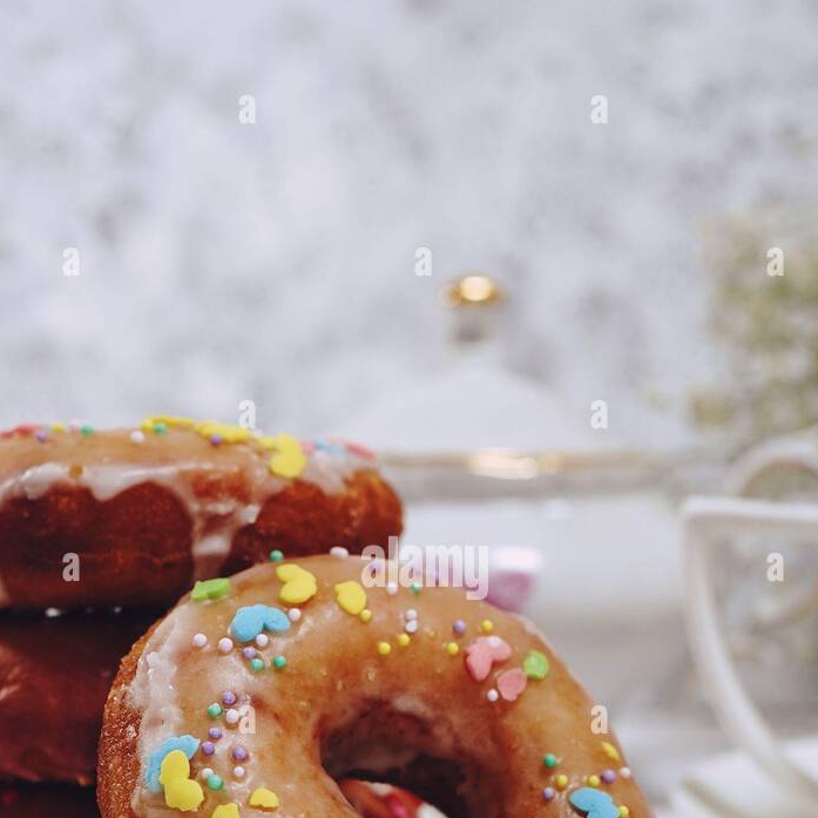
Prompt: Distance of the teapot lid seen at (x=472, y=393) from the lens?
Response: 52.3 cm

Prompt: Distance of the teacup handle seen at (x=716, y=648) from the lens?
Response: 41.7 cm

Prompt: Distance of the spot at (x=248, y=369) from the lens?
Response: 61.3 cm

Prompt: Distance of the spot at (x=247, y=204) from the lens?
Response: 60.8 cm

